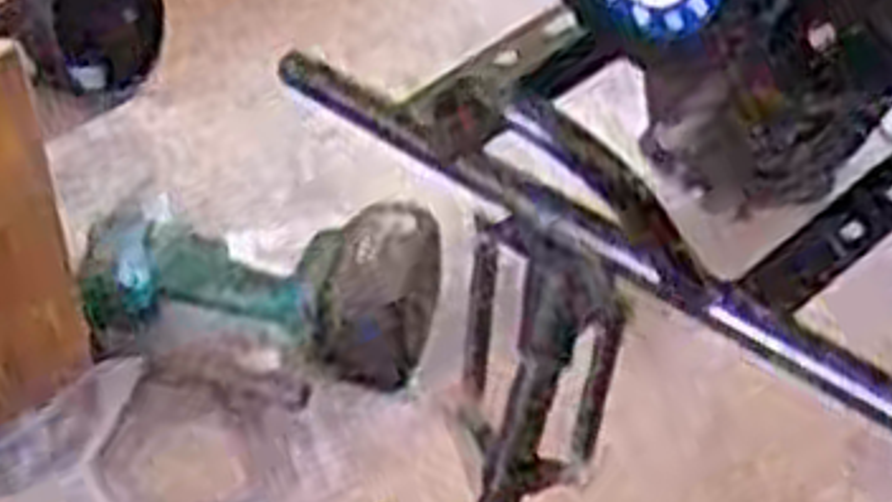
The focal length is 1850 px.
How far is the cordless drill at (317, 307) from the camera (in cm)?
126.6
